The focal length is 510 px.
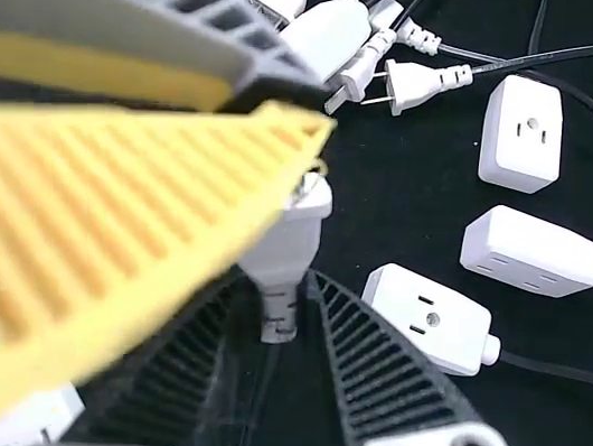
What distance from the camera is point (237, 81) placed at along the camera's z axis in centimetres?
7.1

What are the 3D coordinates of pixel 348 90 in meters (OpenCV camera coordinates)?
(0.022, -0.057, 0.217)

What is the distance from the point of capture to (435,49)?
23.5 centimetres

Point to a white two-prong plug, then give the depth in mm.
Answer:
[284,241], 109 mm

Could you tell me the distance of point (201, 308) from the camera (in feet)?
0.350

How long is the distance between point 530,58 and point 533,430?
16.0 cm

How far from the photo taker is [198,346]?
0.099m

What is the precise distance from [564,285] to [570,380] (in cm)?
4.2

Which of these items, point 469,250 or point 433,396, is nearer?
point 433,396

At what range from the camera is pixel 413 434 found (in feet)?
0.254

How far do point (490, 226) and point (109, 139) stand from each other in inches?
6.97

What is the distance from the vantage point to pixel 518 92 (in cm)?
22.5

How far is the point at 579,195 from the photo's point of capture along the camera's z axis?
23.3cm

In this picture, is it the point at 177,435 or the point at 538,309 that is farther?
the point at 538,309

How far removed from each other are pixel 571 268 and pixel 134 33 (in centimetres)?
18.7

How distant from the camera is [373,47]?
224 millimetres

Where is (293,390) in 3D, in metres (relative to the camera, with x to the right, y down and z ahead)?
(-0.001, 0.064, 0.194)

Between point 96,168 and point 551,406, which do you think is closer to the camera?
point 96,168
